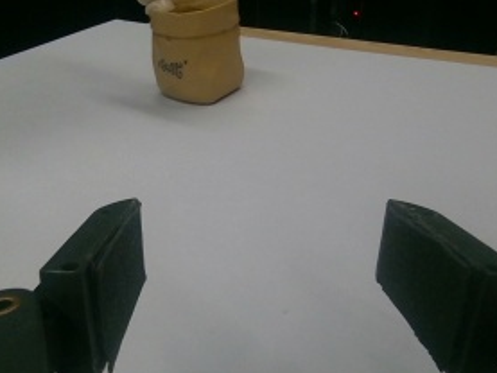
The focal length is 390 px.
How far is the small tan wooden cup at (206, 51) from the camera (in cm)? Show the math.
Actual span ≈ 7.5 cm
Edges: (154, 56), (239, 48)
Span in the image = √((239 − 154)² + (56 − 48)²) = 85 px
Depth = focal length × actual span ÷ span in the image = 390 × 7.5 ÷ 85 = 34.4 cm
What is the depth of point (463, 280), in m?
0.07
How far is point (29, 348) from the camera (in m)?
0.06
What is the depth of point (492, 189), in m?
0.21
